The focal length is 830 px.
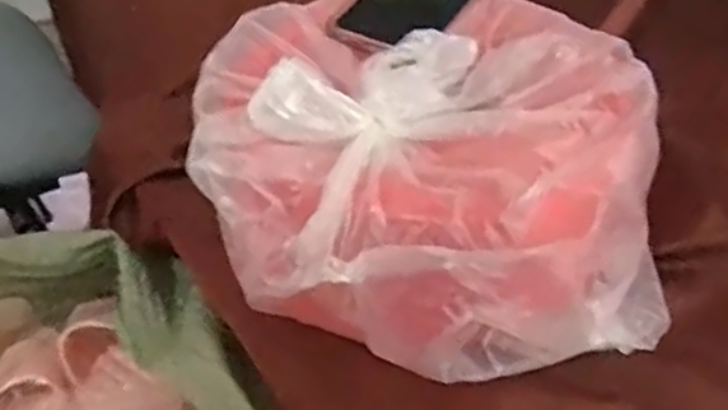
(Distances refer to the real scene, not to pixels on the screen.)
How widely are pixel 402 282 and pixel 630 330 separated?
0.583 feet

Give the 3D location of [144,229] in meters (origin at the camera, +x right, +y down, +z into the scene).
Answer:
(-0.170, 0.019, 0.655)

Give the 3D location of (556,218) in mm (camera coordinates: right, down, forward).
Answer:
(104, 7, 445)

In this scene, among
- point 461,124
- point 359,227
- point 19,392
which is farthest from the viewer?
point 19,392

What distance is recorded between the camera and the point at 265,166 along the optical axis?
45.7 cm

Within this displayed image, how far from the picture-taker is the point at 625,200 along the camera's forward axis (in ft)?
1.58

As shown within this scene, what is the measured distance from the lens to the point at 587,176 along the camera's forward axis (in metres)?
0.46

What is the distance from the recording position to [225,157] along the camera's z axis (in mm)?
458

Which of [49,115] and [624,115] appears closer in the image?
[624,115]

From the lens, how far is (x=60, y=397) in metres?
0.63

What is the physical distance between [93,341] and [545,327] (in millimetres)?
378

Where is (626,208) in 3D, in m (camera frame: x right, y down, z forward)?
(0.156, 0.002, 0.487)

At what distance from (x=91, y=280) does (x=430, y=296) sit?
0.35m

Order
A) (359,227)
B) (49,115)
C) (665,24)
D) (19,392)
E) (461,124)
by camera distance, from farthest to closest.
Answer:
1. (49,115)
2. (665,24)
3. (19,392)
4. (461,124)
5. (359,227)

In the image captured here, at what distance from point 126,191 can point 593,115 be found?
367mm

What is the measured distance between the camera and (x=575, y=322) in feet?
1.64

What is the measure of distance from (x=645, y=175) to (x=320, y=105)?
0.21m

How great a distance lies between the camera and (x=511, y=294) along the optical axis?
0.44 m

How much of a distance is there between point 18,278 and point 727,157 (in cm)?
57.2

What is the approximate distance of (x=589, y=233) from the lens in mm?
448

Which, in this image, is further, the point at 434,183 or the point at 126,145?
the point at 126,145

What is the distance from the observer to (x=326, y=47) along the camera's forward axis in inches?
22.51

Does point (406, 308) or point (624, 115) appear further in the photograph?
point (624, 115)
